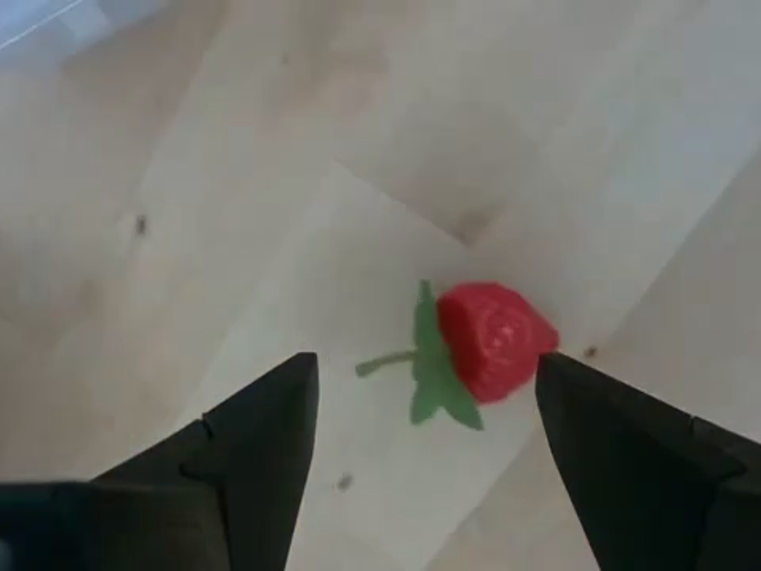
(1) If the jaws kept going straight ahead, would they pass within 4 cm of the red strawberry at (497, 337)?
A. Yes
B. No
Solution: A.
